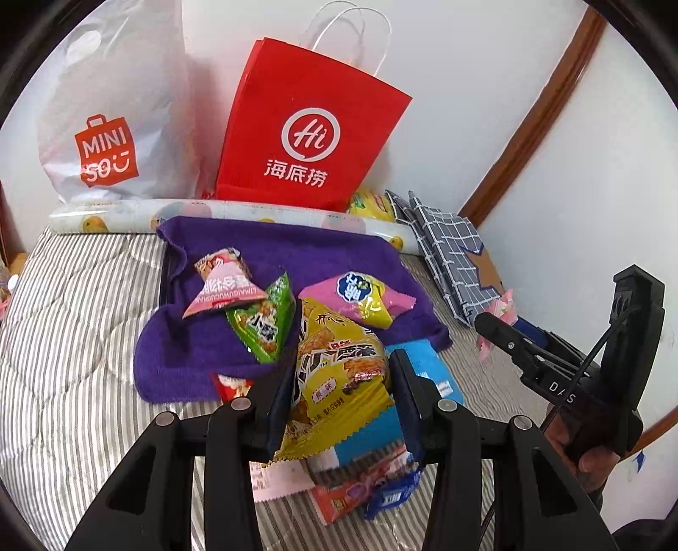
Point (175, 273) or point (279, 119): which one is farther away from the camera?
point (279, 119)
Point (350, 345) or point (459, 107): which one is farther away from the camera?
point (459, 107)
Point (319, 121) or point (344, 164): which one is farther away from the camera?
point (344, 164)
